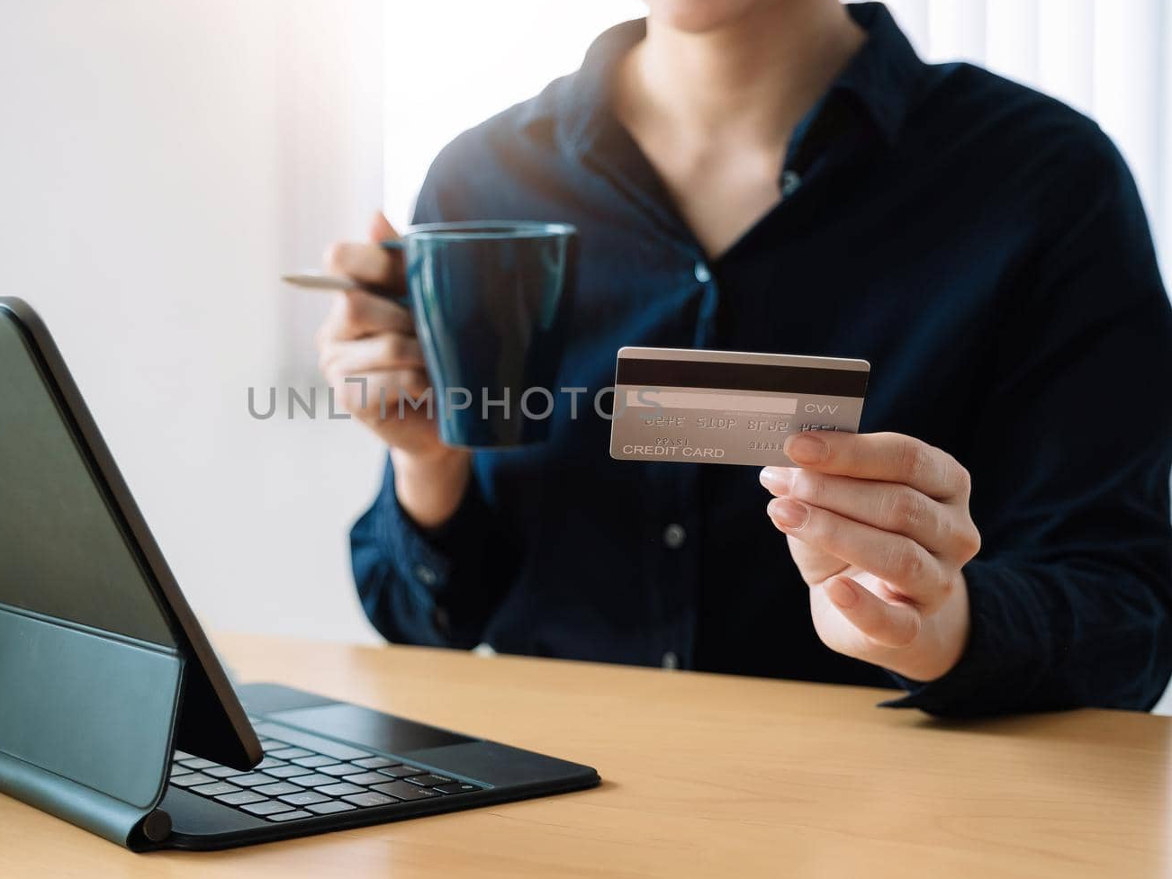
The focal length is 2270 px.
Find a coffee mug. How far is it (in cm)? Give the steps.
Position in the image: (490, 324)
Edges: (487, 223), (495, 444)
Span in pixels = sqrt((495 - 487)^2 + (444 - 223)^2) = 221 px
Real span ≈ 9.0 cm
Distance from the camera = focal length * real span / span in pixels = 2270 * 9.0 / 221 = 92.4 cm
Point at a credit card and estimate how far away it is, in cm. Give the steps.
Position in the image: (727, 404)
Edges: (615, 410), (866, 396)
Span in pixels = sqrt((866 - 615)^2 + (410 - 396)^2) = 251 px
Real span ≈ 8.2 cm
Distance from the camera = focal length * real span / span in pixels = 2270 * 8.2 / 251 = 74.2 cm
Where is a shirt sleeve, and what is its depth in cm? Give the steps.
Position in the image: (446, 554)
Edges: (429, 645), (446, 148)
Span in pixels = sqrt((446 - 429)^2 + (645 - 148)^2) = 497 px
Real span ≈ 27.2 cm
Distance from the camera = focal length * real span / span in pixels = 2270 * 27.2 / 497 = 124.2 cm
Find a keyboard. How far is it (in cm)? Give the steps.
Position in the image: (311, 778)
Edges: (173, 773), (481, 787)
Span in pixels = sqrt((481 - 173)^2 + (787 - 773)^2) = 308 px
Real span ≈ 10.8 cm
Distance from the camera = focal length * real span / span in pixels = 2270 * 10.8 / 308 = 79.6 cm
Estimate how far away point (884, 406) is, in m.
1.167
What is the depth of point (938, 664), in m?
0.903
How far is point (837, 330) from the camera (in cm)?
118.1
